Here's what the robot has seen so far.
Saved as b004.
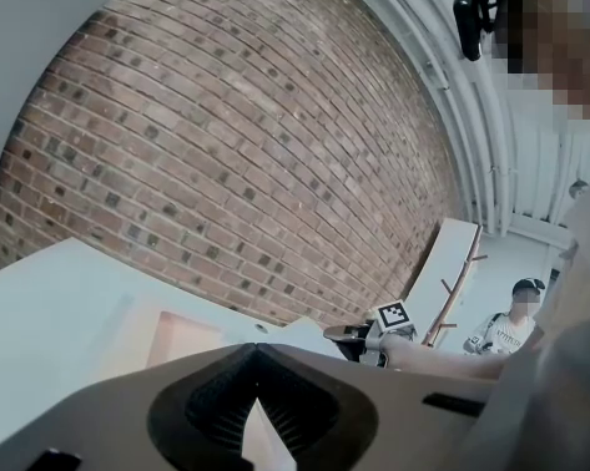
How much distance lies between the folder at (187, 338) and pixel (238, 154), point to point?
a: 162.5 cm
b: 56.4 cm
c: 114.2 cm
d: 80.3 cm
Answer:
b: 56.4 cm
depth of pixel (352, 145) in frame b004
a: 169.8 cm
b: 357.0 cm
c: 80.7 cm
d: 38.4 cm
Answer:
c: 80.7 cm
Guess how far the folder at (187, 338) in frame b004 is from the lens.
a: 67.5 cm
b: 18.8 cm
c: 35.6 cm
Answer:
c: 35.6 cm
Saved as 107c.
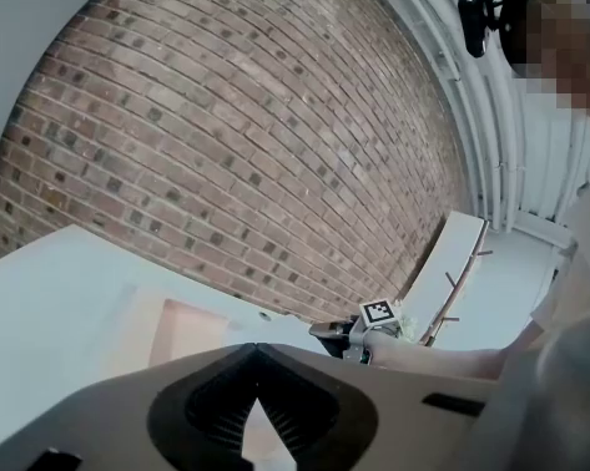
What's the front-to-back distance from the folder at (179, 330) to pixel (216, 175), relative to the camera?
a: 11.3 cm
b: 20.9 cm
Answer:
b: 20.9 cm
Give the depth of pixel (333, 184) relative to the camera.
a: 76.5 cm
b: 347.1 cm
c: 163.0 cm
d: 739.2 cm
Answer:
a: 76.5 cm
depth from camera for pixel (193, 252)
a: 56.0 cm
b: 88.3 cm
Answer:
a: 56.0 cm
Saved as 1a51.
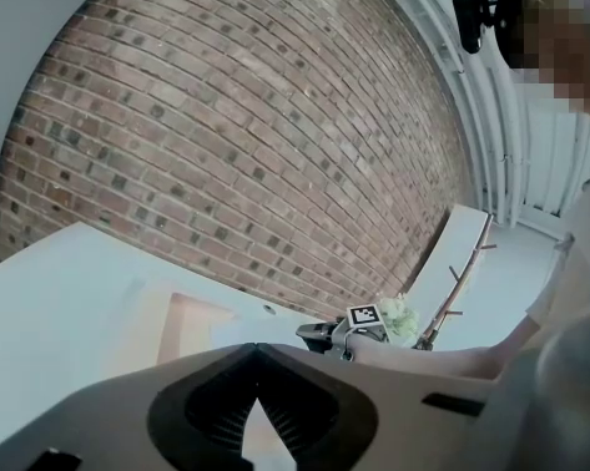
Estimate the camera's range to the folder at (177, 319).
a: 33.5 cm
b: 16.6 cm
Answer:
a: 33.5 cm
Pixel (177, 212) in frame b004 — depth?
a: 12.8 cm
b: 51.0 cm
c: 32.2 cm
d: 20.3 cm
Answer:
b: 51.0 cm
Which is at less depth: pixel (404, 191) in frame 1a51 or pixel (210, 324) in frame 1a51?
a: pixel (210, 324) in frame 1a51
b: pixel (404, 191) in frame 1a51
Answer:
a: pixel (210, 324) in frame 1a51
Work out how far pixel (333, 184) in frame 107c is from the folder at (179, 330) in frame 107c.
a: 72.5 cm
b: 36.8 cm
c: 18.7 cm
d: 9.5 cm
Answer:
a: 72.5 cm
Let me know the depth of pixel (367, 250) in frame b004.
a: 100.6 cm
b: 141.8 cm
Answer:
a: 100.6 cm
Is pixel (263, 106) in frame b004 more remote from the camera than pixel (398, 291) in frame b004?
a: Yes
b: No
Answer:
b: No
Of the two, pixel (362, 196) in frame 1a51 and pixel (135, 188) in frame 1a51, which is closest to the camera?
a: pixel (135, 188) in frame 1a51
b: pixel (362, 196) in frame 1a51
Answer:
a: pixel (135, 188) in frame 1a51
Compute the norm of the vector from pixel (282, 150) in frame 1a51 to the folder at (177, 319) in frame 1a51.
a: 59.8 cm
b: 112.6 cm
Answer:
a: 59.8 cm
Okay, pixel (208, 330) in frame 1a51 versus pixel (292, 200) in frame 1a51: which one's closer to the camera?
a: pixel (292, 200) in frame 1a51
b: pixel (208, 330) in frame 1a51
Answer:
b: pixel (208, 330) in frame 1a51
